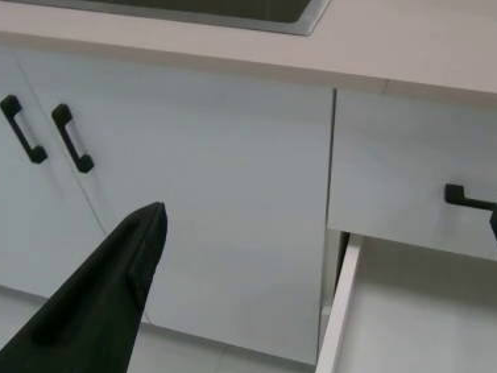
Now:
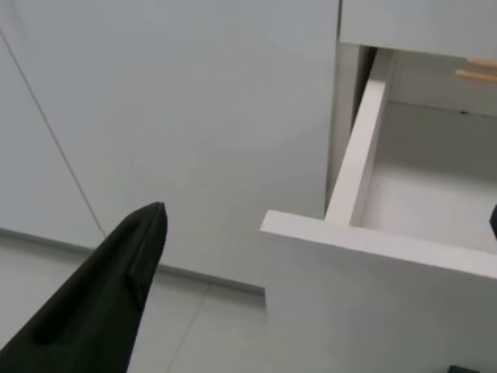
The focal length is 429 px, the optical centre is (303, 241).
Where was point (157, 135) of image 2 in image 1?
[194, 261]
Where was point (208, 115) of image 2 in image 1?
[234, 255]
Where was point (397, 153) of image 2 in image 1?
[373, 271]
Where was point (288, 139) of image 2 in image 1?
[291, 273]
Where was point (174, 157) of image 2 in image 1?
[206, 274]
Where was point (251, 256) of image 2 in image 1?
[261, 335]
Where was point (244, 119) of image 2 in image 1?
[260, 259]
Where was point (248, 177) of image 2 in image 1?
[261, 290]
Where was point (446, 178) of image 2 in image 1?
[408, 294]
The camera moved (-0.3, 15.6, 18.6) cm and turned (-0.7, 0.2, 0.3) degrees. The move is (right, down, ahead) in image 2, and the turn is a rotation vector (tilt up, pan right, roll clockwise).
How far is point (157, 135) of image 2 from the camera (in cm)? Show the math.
Same point in image 1: (194, 261)
Lens distortion: small
With the camera's turn undone = (194, 261) rotated by (0.7, -0.2, -0.3) degrees = (193, 256)
Shift in y = 256 - 135 = 121 px
Pixels from centre = 256 - 241 = 15 px
Depth = (focal length * move down - pixels from centre * move ahead) / shift = (429 * 15.6 - 15 * 18.6) / 121 = (6692.4 - 279) / 121 = 6413.4 / 121 = 53.0 cm
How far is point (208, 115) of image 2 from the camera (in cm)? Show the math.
Same point in image 1: (234, 255)
Lens distortion: small
With the camera's turn undone = (234, 255) rotated by (0.7, -0.2, -0.3) degrees = (233, 250)
Shift in y = 250 - 115 = 135 px
Pixels from centre = 250 - 241 = 9 px
Depth = (focal length * move down - pixels from centre * move ahead) / shift = (429 * 15.6 - 9 * 18.6) / 135 = (6692.4 - 167.4) / 135 = 6525 / 135 = 48.3 cm
